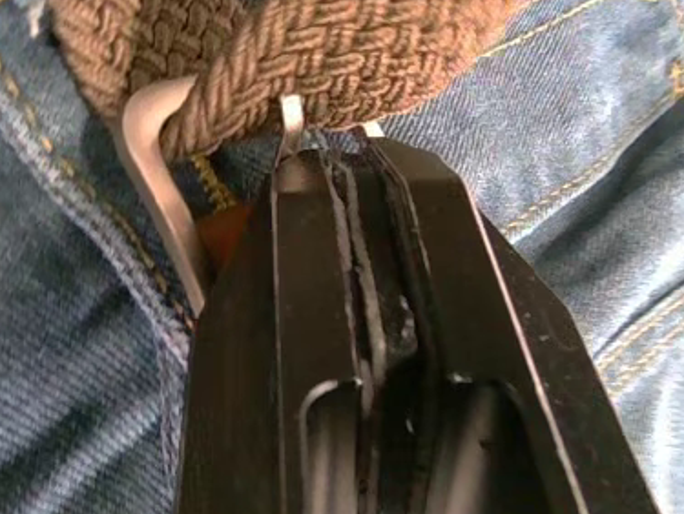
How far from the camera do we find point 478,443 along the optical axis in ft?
0.210

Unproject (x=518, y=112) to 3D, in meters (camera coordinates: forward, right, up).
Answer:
(0.139, 0.034, 0.028)

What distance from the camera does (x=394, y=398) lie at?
0.065 metres

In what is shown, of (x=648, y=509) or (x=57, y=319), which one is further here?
(x=57, y=319)

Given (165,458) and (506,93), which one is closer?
(165,458)

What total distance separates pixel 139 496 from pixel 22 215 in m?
0.039

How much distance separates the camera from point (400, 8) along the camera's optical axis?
0.082 m

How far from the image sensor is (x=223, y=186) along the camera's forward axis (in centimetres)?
10.1

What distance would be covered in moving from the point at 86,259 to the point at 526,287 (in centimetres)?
5.5

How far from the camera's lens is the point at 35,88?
8.8 centimetres

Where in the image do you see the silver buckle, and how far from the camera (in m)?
(154,157), 0.092 m

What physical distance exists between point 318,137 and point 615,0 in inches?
3.87

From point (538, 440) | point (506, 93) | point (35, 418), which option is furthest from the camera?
point (506, 93)

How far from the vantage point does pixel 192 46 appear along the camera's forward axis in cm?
9.9

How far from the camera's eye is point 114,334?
92 millimetres

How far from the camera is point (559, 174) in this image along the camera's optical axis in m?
0.146

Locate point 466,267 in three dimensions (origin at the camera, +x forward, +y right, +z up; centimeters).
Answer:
(6.9, 1.1, -0.1)
